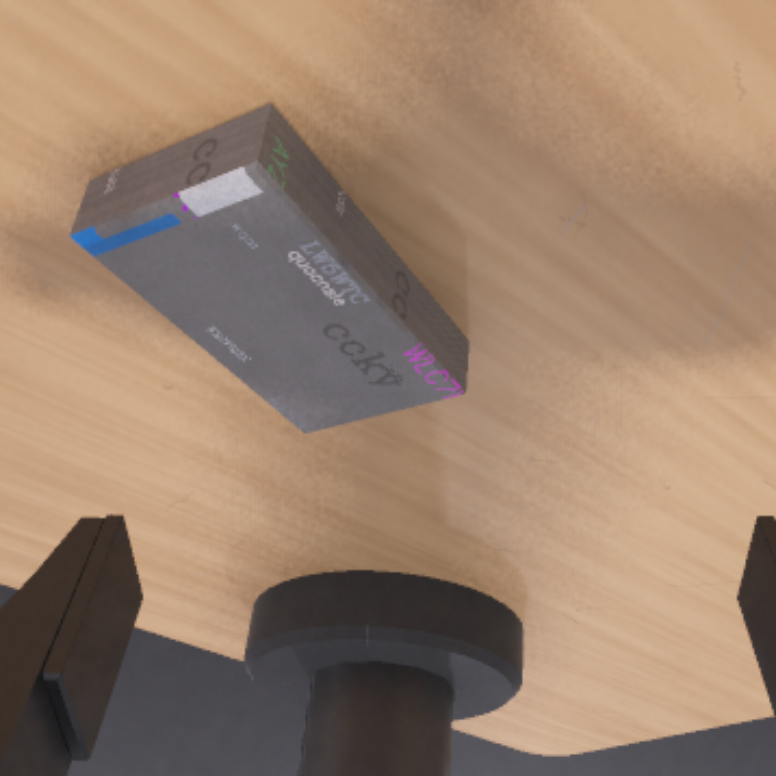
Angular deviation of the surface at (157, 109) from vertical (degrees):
90
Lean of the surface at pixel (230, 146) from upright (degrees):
0
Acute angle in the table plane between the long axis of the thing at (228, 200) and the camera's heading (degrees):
35
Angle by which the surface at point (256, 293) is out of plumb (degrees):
90
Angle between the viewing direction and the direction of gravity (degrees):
56
